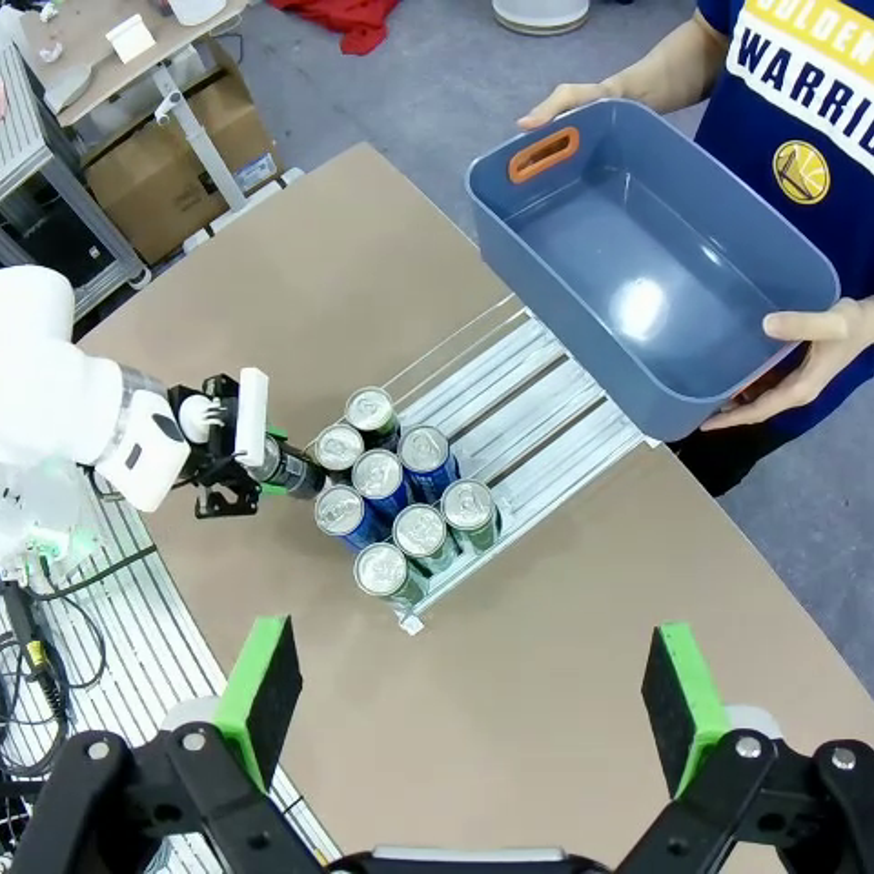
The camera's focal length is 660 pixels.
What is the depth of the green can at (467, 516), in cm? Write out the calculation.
Real span ~ 4.7 cm
Edge pixels: (451, 525), (495, 503)
Span in pixels = sqrt((495 - 451)**2 + (525 - 503)**2) = 49 px
Depth = focal length * real span / span in pixels = 660 * 4.7 / 49 = 63.3 cm
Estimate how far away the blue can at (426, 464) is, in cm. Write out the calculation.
Real span ~ 4.9 cm
Edge pixels: (408, 473), (453, 452)
Span in pixels = sqrt((453 - 408)**2 + (473 - 452)**2) = 50 px
Depth = focal length * real span / span in pixels = 660 * 4.9 / 50 = 64.7 cm
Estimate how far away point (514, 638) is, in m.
0.719
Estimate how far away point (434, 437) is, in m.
0.659
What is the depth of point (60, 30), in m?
1.505
